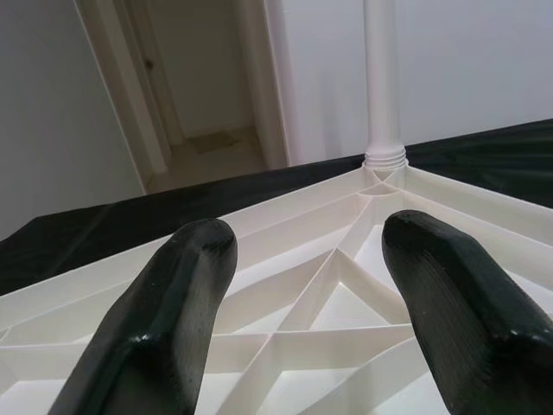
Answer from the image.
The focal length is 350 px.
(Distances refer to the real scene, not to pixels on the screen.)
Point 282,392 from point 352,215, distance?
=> Point 282,392 and point 352,215 sit about 211 mm from each other.
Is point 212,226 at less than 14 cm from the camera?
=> yes
